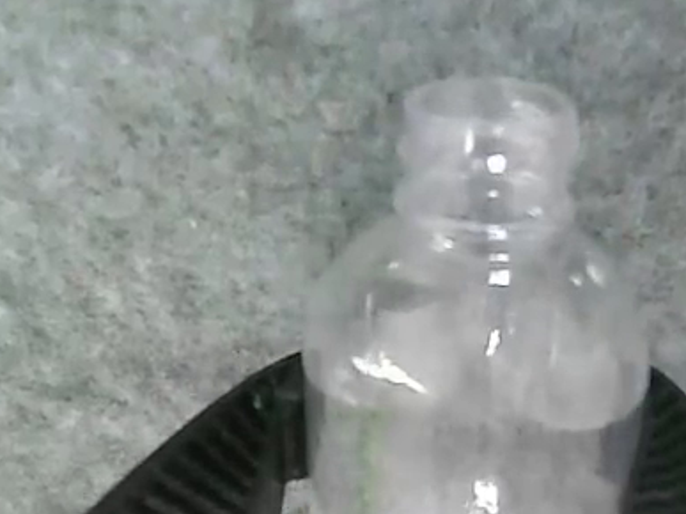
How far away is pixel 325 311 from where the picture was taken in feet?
0.388

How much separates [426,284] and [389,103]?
0.084ft

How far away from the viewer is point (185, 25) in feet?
0.353

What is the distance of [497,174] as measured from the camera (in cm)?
10.3

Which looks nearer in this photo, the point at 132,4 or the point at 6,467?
the point at 132,4

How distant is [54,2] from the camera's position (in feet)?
0.355

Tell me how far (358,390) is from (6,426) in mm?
66

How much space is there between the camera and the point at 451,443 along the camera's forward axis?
0.119 meters

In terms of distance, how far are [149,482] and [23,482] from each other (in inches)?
2.37

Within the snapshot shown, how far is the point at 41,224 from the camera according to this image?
0.124 metres

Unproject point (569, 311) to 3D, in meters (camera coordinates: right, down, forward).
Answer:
(0.032, 0.008, 0.112)

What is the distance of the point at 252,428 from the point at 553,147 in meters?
0.056

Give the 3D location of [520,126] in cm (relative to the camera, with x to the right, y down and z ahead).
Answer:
(2.3, -1.7, 10.4)

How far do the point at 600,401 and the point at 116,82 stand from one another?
8.1 centimetres

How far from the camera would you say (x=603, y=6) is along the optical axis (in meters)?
0.100

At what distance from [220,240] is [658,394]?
0.068 meters

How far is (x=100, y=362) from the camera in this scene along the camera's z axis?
0.442 ft

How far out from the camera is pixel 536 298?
111 millimetres

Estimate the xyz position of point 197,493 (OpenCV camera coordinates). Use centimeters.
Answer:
(-1.8, 2.9, 10.1)
